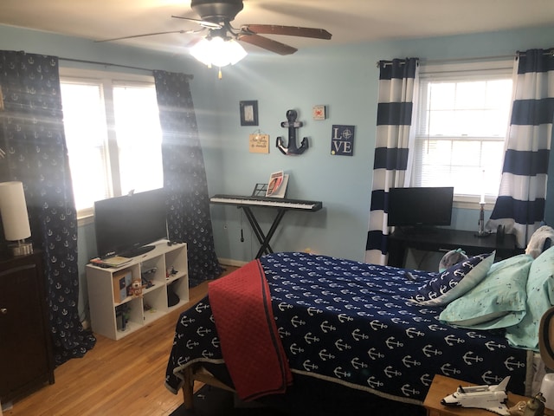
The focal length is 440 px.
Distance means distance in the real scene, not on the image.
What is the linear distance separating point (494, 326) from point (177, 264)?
2.89m

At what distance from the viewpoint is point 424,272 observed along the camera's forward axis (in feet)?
9.92

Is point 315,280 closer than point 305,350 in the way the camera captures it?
No

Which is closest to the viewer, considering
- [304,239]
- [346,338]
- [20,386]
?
[346,338]

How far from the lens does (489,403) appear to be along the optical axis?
1.75 metres

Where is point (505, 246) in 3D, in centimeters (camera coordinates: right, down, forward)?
(180, 30, 349)

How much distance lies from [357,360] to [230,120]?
3280mm

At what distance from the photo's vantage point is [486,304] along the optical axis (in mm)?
2143

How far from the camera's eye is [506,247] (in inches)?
136

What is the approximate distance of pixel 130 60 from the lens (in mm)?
3932

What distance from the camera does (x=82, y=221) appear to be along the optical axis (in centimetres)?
360

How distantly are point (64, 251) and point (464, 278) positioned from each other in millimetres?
2734

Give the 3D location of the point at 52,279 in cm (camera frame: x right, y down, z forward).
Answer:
(-164, 52, 323)

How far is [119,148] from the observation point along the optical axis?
392 centimetres

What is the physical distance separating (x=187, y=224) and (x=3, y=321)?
212 centimetres

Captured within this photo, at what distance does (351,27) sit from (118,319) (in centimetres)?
293

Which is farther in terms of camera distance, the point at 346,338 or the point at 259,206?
the point at 259,206

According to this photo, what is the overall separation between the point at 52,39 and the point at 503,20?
329 cm

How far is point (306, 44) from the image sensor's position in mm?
4094

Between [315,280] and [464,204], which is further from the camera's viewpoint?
[464,204]

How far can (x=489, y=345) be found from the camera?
2.06m

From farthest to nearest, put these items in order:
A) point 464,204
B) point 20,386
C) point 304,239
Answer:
point 304,239, point 464,204, point 20,386

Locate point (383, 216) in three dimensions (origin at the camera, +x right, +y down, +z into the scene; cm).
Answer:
(99, 8, 412)
